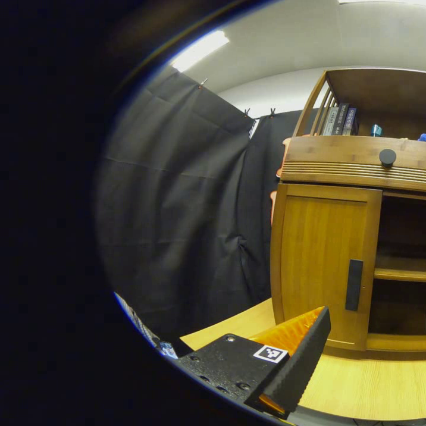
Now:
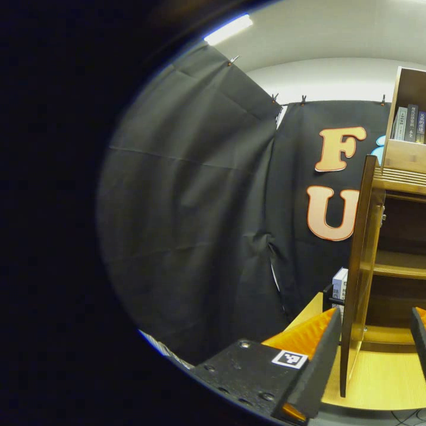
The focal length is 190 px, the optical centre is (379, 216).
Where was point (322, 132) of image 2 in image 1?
[285, 141]
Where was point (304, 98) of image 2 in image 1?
[273, 111]
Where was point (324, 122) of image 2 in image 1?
[288, 131]
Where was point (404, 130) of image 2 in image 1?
[332, 128]
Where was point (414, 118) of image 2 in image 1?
[343, 114]
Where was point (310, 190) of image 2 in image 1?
[272, 194]
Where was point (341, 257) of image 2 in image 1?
hidden
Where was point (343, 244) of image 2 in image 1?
hidden
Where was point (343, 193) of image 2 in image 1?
hidden
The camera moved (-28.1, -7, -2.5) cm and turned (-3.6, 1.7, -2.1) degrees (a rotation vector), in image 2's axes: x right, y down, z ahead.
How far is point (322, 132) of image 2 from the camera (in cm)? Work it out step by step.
Same point in image 1: (285, 141)
Lens distortion: too large to triangulate
Depth ≈ 104.0 cm
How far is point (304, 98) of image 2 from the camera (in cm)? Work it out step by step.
Same point in image 1: (273, 111)
Lens distortion: too large to triangulate
Depth ≈ 103.9 cm
